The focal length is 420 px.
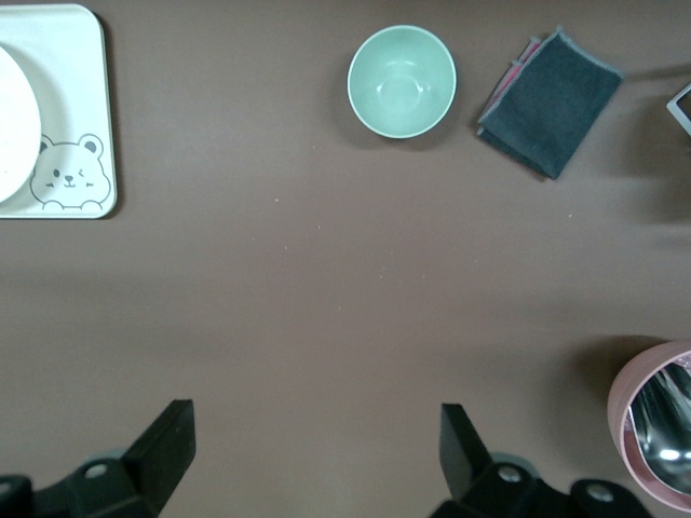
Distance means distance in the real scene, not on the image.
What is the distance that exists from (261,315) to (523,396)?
0.367 meters

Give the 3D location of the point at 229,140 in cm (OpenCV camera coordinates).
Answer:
(-15.4, -15.5, 53.9)

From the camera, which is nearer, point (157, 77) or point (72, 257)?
point (157, 77)

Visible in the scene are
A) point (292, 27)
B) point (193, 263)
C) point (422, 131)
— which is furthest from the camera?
point (193, 263)

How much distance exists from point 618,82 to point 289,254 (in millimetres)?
446

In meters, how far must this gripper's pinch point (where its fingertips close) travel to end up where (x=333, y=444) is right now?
0.466

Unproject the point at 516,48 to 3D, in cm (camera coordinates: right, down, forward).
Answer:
(20.1, -25.5, 49.6)

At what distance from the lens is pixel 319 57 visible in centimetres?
51.6

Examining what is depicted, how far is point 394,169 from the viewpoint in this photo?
528mm

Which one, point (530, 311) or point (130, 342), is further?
point (130, 342)

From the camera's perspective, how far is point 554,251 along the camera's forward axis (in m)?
0.525

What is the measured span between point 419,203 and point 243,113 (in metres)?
0.252

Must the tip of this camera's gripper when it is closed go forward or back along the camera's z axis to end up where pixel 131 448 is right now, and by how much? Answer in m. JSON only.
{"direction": "back", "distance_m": 0.046}

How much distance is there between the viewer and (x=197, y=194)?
0.553m

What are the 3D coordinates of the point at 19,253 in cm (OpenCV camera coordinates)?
(-46.3, -1.1, 58.3)

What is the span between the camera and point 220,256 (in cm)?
56.2

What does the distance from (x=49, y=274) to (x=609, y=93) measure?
30.19 inches

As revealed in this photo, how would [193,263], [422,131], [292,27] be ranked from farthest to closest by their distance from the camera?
1. [193,263]
2. [292,27]
3. [422,131]

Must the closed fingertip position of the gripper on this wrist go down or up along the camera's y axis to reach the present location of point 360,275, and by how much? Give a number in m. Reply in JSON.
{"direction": "up", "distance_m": 0.040}

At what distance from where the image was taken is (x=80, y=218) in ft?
1.858

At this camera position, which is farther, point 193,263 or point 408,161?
point 193,263

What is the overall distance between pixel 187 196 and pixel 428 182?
0.316 metres

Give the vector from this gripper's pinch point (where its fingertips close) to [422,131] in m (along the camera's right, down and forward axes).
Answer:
(0.095, -0.206, 0.307)

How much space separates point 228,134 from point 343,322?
0.288 m

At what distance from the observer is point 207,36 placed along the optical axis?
52.3cm

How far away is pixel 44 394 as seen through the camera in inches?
24.02

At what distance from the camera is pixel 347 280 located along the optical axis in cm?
55.2
